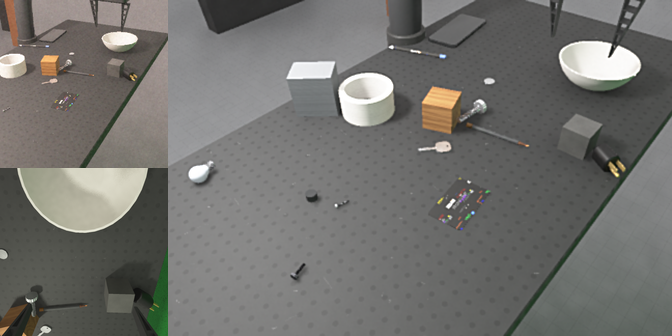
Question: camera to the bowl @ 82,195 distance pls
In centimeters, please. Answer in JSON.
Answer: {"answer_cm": 18.6}

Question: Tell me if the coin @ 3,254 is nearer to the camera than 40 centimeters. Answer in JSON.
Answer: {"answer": true}

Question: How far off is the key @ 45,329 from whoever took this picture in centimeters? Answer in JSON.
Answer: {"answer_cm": 31.9}

